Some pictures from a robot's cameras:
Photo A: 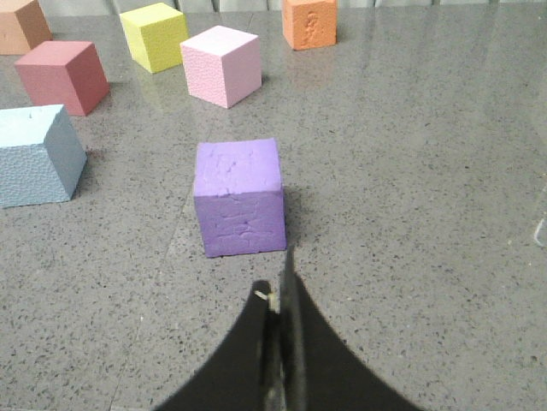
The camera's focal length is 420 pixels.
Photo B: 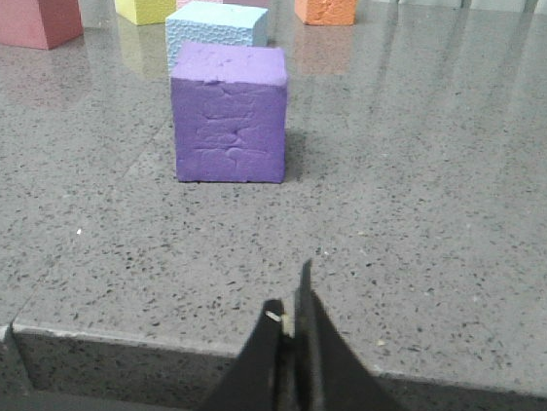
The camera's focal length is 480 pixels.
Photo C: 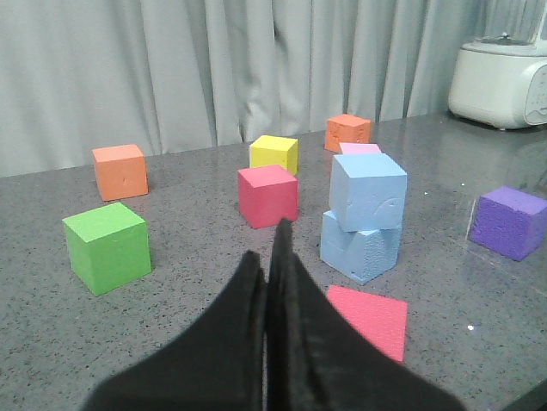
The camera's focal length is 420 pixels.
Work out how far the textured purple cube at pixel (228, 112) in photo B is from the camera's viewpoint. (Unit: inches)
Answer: 9.7 in
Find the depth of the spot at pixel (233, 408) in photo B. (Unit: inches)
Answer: 2.8 in
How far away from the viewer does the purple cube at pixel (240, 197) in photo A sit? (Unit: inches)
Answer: 10.7 in
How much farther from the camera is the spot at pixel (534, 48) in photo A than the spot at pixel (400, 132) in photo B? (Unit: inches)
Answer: 7.9 in
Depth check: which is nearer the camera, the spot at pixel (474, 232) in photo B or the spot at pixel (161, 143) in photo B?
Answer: the spot at pixel (474, 232) in photo B
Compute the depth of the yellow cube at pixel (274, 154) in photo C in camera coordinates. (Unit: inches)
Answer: 25.2 in
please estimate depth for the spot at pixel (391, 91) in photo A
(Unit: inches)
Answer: 18.6 in
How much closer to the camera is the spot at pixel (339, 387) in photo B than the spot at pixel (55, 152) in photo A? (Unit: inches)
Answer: 10.6 in
